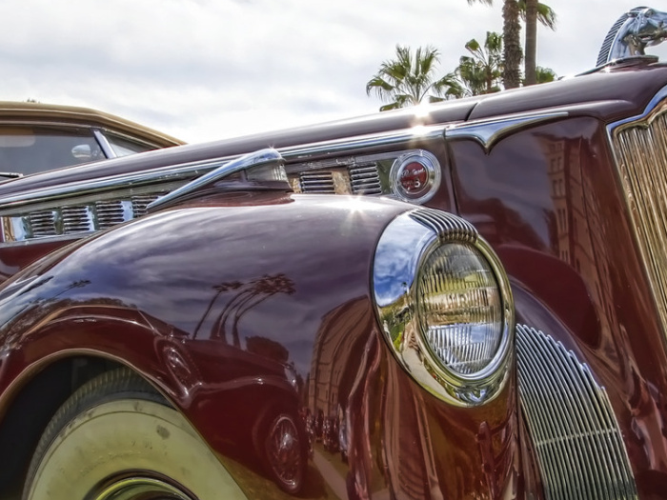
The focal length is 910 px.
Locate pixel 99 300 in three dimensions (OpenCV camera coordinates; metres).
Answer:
(-0.42, 0.09, 1.65)

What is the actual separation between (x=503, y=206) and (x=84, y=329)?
942mm

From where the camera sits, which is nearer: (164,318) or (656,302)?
(164,318)

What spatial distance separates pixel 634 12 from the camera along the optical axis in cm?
230

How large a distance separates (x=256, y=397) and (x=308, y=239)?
0.28m

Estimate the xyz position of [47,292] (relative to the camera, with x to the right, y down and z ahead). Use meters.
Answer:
(-0.55, 0.09, 1.78)

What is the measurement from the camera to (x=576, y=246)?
6.25 feet

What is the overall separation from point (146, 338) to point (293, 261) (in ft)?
0.96

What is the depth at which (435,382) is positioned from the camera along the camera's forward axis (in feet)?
4.46

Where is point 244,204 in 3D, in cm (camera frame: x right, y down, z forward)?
(-17, -9, 181)

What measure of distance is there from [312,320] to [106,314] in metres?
0.43

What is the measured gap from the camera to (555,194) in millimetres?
1960

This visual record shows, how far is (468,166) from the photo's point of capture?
210cm

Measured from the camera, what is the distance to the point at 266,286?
1.47m

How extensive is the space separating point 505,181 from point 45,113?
225 centimetres

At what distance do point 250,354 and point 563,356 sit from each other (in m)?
0.71

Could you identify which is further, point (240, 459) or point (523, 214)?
point (523, 214)

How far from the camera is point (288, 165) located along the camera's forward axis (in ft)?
8.04

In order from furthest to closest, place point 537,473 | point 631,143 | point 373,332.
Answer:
point 631,143 > point 537,473 > point 373,332

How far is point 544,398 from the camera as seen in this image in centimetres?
174

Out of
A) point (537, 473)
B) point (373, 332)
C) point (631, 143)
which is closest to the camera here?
point (373, 332)

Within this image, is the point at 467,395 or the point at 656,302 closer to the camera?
the point at 467,395

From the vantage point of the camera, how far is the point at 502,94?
2183mm
